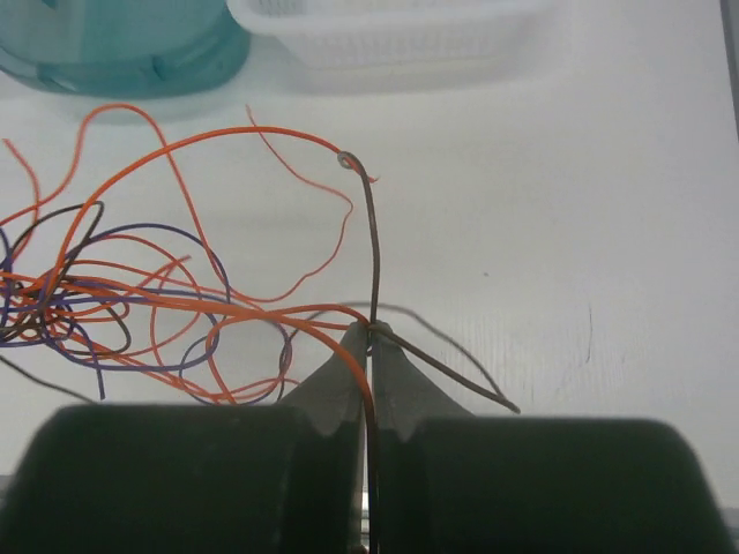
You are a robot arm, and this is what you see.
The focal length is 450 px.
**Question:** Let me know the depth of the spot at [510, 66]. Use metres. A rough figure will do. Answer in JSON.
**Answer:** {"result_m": 0.44}

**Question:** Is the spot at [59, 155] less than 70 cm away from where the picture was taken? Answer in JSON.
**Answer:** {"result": true}

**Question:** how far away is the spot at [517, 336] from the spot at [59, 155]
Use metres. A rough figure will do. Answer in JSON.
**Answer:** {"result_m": 0.48}

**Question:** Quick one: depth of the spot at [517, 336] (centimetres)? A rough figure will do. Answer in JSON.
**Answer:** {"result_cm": 39}

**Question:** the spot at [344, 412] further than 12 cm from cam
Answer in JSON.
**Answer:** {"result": false}

